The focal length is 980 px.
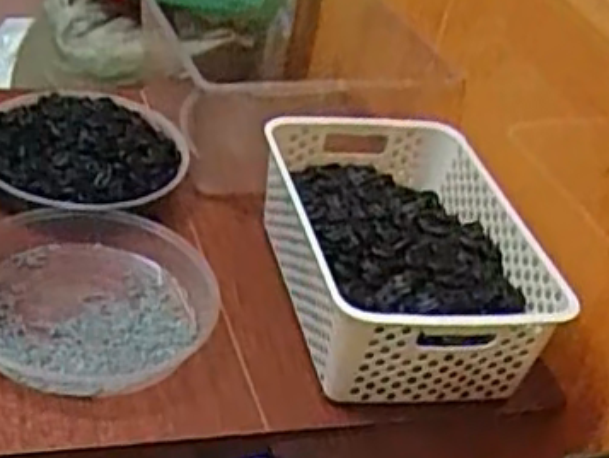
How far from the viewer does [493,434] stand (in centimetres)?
87.2

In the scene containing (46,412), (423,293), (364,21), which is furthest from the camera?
(364,21)

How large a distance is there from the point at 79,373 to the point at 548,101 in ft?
2.016

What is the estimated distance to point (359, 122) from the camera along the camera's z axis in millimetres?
1034

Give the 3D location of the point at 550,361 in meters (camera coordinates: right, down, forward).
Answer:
(0.219, 0.120, 0.912)

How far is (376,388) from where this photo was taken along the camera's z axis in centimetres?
83.6

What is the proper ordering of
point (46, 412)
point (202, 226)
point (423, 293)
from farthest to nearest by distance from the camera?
point (202, 226)
point (423, 293)
point (46, 412)

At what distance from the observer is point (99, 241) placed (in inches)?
37.54

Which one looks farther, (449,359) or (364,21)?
(364,21)

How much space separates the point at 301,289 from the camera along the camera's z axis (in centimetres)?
89.4

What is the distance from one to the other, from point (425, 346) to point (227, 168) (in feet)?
1.221

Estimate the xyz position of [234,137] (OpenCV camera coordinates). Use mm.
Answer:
(-77, -101, 1083)

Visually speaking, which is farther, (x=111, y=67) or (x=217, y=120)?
(x=111, y=67)

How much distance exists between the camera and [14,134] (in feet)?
3.347

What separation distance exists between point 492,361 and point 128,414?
0.306m

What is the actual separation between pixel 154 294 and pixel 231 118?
249 mm

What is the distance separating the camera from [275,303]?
3.135 feet

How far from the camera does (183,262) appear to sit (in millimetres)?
945

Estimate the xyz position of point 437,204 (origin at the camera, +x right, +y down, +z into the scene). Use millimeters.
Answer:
(136, -25, 1041)

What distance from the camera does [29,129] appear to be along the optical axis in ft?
3.362

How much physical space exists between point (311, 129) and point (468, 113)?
219 millimetres

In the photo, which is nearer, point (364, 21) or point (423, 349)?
point (423, 349)

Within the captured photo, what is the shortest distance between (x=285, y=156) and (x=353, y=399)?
0.291m
